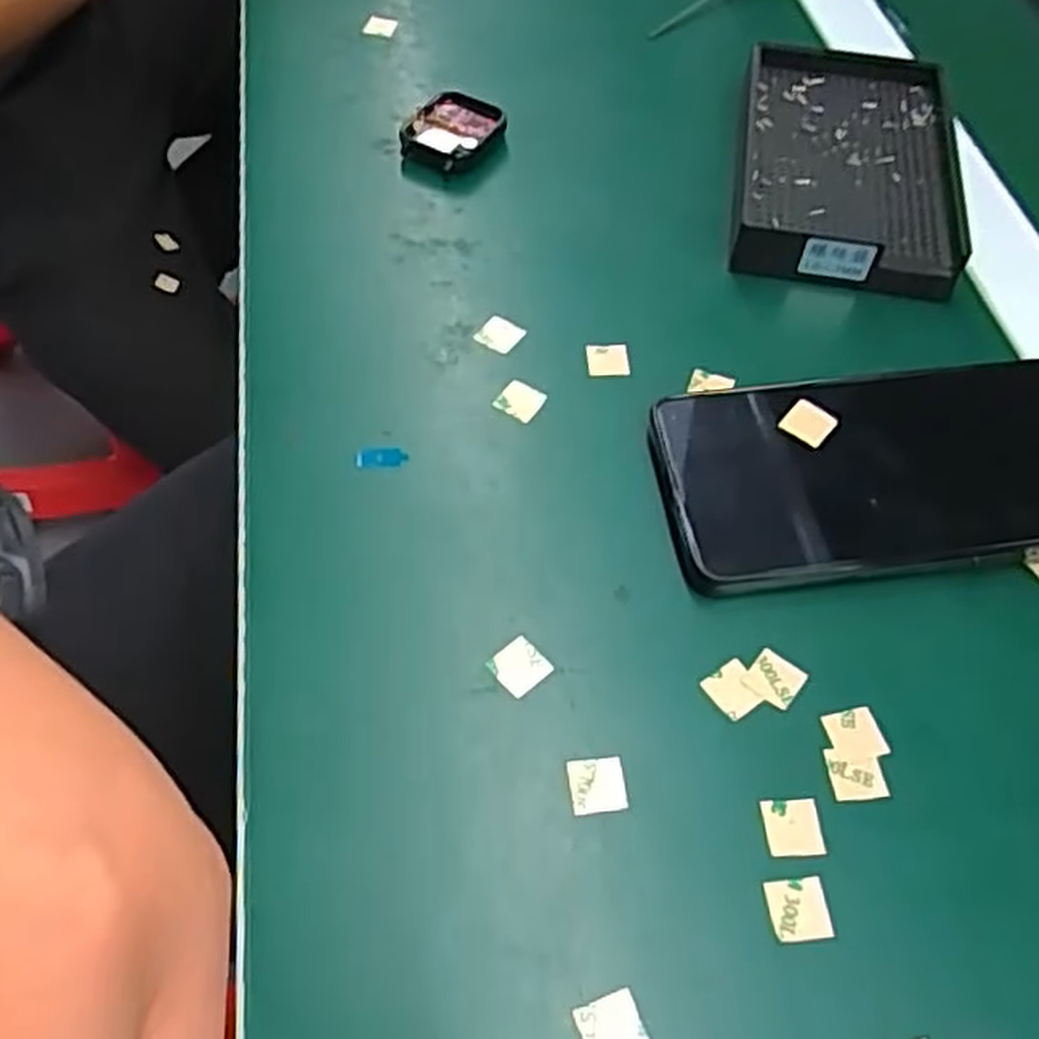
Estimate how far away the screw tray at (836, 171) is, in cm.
41.8
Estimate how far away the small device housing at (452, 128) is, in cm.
42.9
